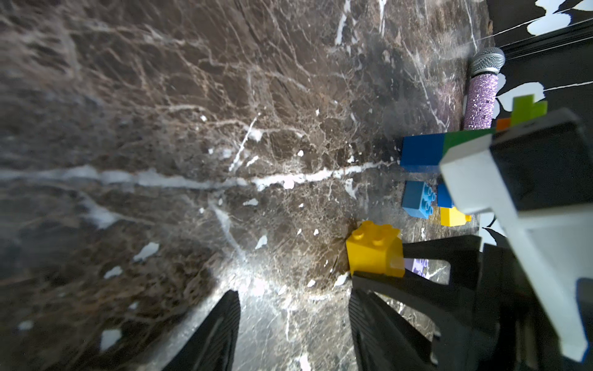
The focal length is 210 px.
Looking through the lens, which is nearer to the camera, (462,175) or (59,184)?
(59,184)

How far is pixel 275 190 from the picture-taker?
0.123 m

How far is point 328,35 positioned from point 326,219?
12.4 cm

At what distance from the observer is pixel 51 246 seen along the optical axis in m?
0.067

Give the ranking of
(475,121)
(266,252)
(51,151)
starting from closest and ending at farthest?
(51,151)
(266,252)
(475,121)

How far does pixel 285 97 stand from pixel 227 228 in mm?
78

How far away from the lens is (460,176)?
0.322 feet

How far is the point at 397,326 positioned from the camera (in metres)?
0.146

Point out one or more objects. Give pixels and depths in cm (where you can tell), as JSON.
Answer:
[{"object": "loose yellow brick", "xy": [455, 216]}, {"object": "microphone", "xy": [481, 97], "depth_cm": 38.4}, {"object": "light blue brick", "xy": [417, 198], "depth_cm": 23.1}, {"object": "blue block", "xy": [423, 152], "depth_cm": 21.7}]

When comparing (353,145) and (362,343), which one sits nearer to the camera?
(362,343)

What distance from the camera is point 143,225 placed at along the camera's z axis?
0.083 meters

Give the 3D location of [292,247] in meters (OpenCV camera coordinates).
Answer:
(0.001, 0.041, 0.134)

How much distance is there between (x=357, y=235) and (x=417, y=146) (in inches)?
4.98

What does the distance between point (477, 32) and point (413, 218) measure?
48.4 centimetres

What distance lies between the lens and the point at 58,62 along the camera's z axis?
0.218 ft

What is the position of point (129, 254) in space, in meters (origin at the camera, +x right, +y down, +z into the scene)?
(-0.062, 0.027, 0.080)

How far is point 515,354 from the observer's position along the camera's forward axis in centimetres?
9.9

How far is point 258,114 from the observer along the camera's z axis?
0.375 feet
